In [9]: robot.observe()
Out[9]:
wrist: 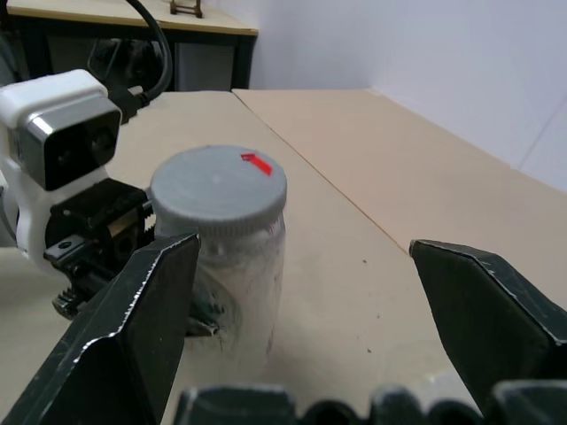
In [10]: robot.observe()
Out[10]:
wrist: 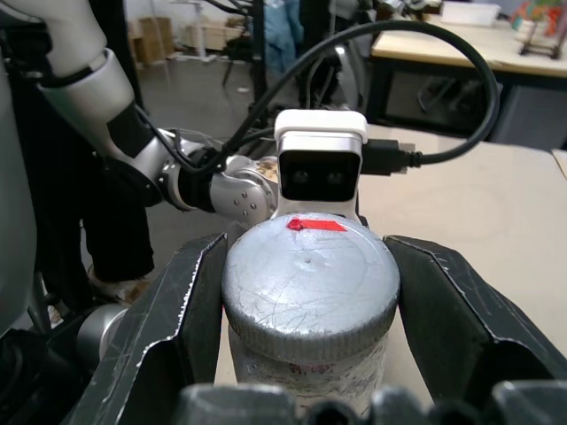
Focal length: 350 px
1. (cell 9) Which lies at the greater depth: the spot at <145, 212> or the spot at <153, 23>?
the spot at <153, 23>
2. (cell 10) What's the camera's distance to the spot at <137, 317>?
62 mm
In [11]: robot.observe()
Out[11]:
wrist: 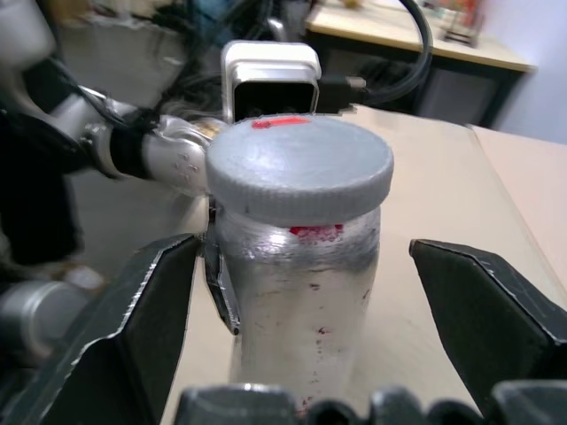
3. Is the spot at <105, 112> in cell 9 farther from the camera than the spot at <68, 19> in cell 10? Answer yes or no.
no
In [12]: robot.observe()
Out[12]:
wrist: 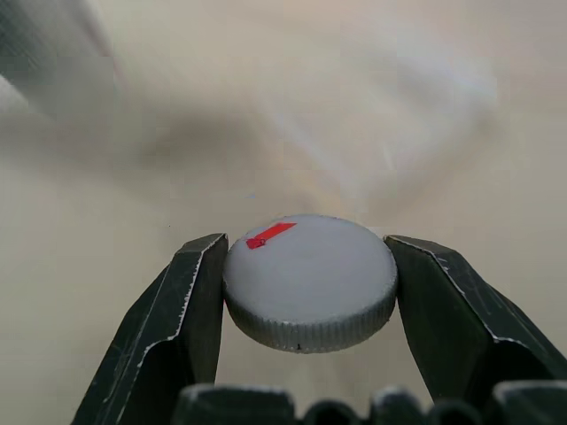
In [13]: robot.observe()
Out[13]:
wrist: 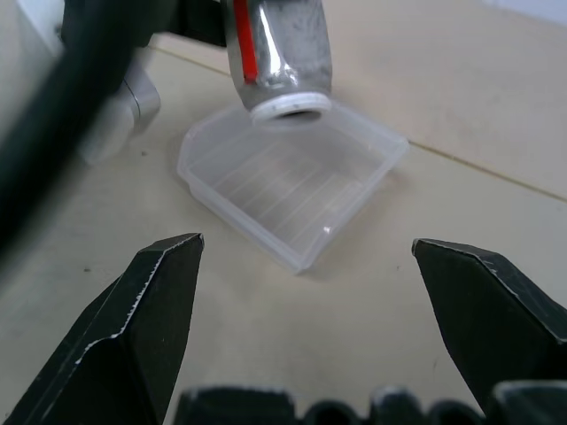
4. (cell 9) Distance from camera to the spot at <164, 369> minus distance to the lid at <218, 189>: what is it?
-68 mm
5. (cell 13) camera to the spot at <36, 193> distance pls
120 mm
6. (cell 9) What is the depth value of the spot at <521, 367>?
62 mm
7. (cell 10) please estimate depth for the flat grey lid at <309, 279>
85 mm
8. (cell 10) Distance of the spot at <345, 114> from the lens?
185 mm
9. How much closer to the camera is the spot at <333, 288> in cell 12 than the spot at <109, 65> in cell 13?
37 mm
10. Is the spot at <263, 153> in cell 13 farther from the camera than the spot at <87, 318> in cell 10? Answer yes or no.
no
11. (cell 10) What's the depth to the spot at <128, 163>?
340 mm
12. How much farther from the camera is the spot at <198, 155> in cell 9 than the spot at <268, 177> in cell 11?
85 mm
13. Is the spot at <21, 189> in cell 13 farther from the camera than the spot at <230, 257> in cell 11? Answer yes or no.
yes
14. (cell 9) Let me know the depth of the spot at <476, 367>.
74 mm
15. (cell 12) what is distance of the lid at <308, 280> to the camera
86 mm
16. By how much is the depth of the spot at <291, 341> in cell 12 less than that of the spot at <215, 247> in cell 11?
24 mm
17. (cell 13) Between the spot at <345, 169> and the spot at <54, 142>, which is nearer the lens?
the spot at <54, 142>
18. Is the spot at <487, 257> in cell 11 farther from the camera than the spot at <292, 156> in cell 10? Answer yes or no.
no
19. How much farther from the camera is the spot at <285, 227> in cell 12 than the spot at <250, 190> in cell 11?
31 mm
